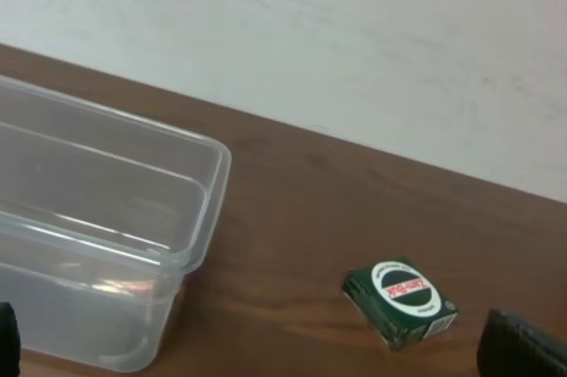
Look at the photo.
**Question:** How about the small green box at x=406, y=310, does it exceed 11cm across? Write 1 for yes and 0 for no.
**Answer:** 0

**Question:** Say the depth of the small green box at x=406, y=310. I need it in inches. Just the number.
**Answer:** 13.2

